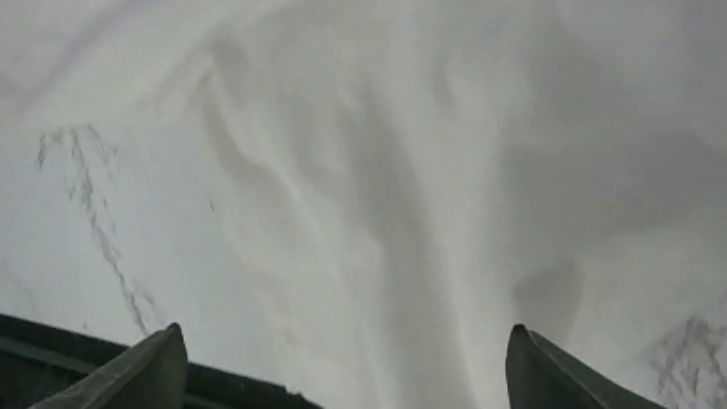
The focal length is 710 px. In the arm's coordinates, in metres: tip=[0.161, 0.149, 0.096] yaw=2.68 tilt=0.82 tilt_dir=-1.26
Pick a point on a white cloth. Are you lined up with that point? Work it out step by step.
White cloth: at (533, 67)
Where the gripper would land if lowered straight down: (513, 242)
Offset right in the picture ≈ 0.003 m
Offset up in the picture ≈ 0.052 m
Picture right, in the arm's axes = (cos(yaw), sin(yaw)) = (cos(2.68), sin(2.68)) = (-0.895, 0.445)
Picture up, in the arm's axes = (-sin(yaw), cos(yaw)) = (-0.445, -0.895)
Move = offset right · picture right + offset up · picture up = 0.003 · (-0.895, 0.445) + 0.052 · (-0.445, -0.895) = (-0.026, -0.045) m
Target = tip + move = (0.161, 0.149) + (-0.026, -0.045) = (0.135, 0.104) m
Distance to move = √((-0.026)² + (-0.045)²) = 0.052 m
Lined up (within 0.02 m)? 0.052 ≥ 0.02, so no
